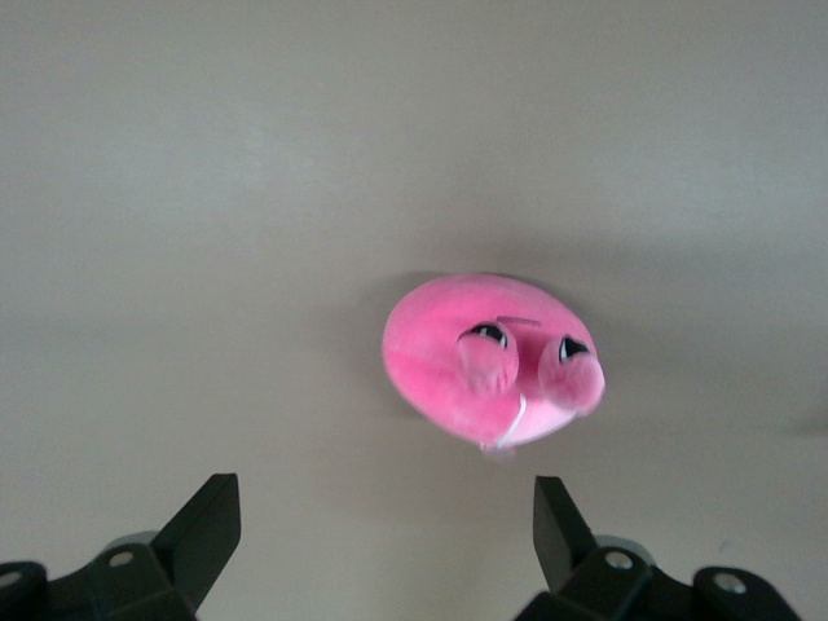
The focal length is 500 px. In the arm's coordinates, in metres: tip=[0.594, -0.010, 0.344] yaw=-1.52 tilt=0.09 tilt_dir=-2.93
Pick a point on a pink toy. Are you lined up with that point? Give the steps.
Pink toy: at (484, 352)
Spot straight below the gripper: (400, 336)
Gap right in the image: about 0.058 m
Gap up in the image: about 0.006 m (measured parallel to the ground, though from here the point appears below the landing spot)
Image right, in the arm's axes = (cos(yaw), sin(yaw)) = (cos(-1.52), sin(-1.52)) = (0.051, -0.999)
Image up, in the arm's axes = (-sin(yaw), cos(yaw)) = (0.999, 0.051)
Move = gap right * image right + gap up * image up = 0.058 * (0.051, -0.999) + 0.006 * (0.999, 0.051) = (0.009, -0.058) m
Goal = tip + move = (0.594, -0.010) + (0.009, -0.058) = (0.603, -0.068) m
Length of the move = sqrt(0.009^2 + (-0.058)^2) = 0.059 m
Lined up (within 0.02 m)? 0.059 >= 0.02, so no
